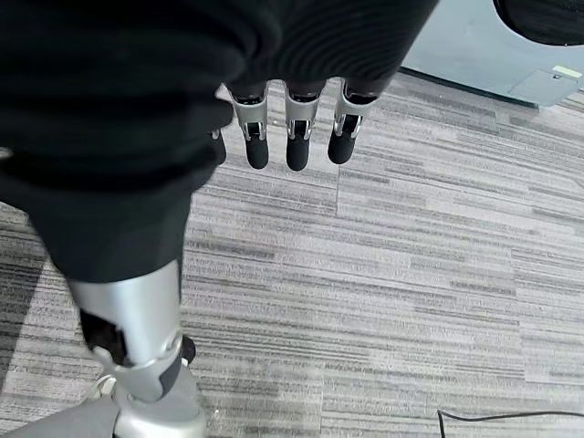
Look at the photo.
[request] Need to know how much deeper pixel (551, 271) is than pixel (351, 61). Give it in inches.
[reply] around 24.0 in
[request] Depth comparison between pixel (336, 192) and pixel (303, 348): which is farther?
[reply] pixel (336, 192)
[request] Using depth, how far is pixel (271, 179) from pixel (351, 61)? Give it in inches.
[reply] around 21.9 in
[request] Pixel (521, 286) is how far from the camera? Give it in inches.
[reply] around 25.9 in
[request] What depth does the camera see pixel (271, 179) at? Give it in inches.
[reply] around 24.6 in
[request] Between pixel (336, 192) and pixel (551, 271), what's the distance? Give it in inches.
[reply] around 21.8 in
[request] Estimate depth: pixel (399, 332). Give it in inches.
[reply] around 22.8 in
[request] Let me check the distance from pixel (399, 332) to pixel (521, 286). Give it in inches.
[reply] around 13.1 in
